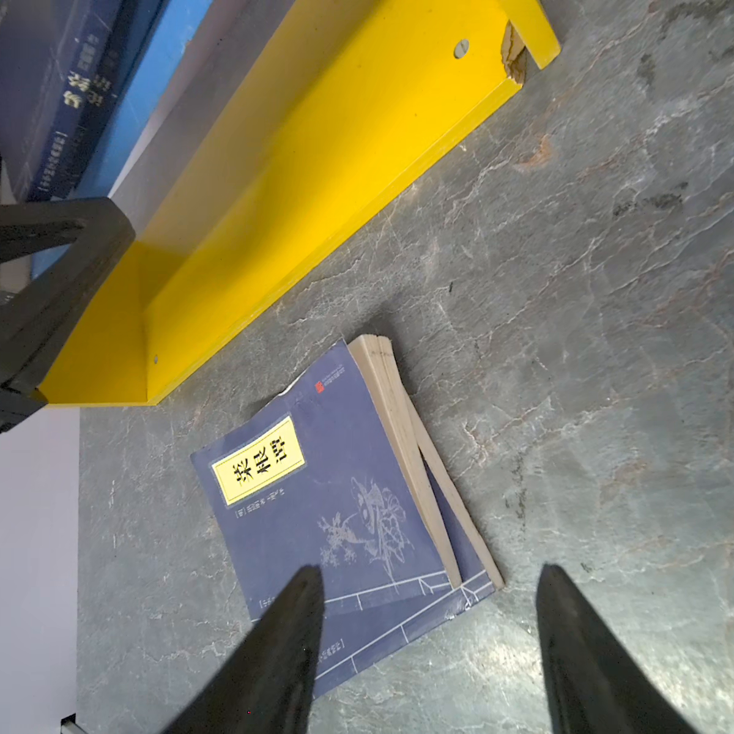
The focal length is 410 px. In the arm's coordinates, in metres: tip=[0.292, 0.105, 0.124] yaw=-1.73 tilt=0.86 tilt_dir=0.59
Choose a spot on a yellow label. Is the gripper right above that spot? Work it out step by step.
Yellow label: pixel (269, 457)
Spot straight below the gripper: (581, 499)
Offset right in the image ≈ -0.201 m
Offset up in the image ≈ 0.007 m
Image right, in the arm's axes = (cos(yaw), sin(yaw)) = (cos(-1.73), sin(-1.73)) = (-0.159, -0.987)
Image up, in the arm's axes = (-sin(yaw), cos(yaw)) = (0.987, -0.159)
Move = offset right * image right + offset up * image up = -0.201 * (-0.159, -0.987) + 0.007 * (0.987, -0.159) = (0.039, 0.197) m
Target = tip + move = (0.292, 0.105) + (0.039, 0.197) = (0.331, 0.302) m
Distance to move = sqrt(0.039^2 + 0.197^2) = 0.201 m
Lined up (within 0.02 m)? 0.201 >= 0.02, so no
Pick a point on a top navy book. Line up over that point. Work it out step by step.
Top navy book: pixel (301, 478)
Spot straight below the gripper: (581, 499)
Offset right in the image ≈ -0.170 m
Offset up in the image ≈ -0.004 m
Image right, in the arm's axes = (cos(yaw), sin(yaw)) = (cos(-1.73), sin(-1.73)) = (-0.159, -0.987)
Image up, in the arm's axes = (-sin(yaw), cos(yaw)) = (0.987, -0.159)
Move = offset right * image right + offset up * image up = -0.170 * (-0.159, -0.987) + (-0.004) * (0.987, -0.159) = (0.023, 0.168) m
Target = tip + move = (0.292, 0.105) + (0.023, 0.168) = (0.315, 0.273) m
Distance to move = sqrt(0.023^2 + 0.168^2) = 0.170 m
Lined up before moving (within 0.02 m)? 0.170 >= 0.02, so no
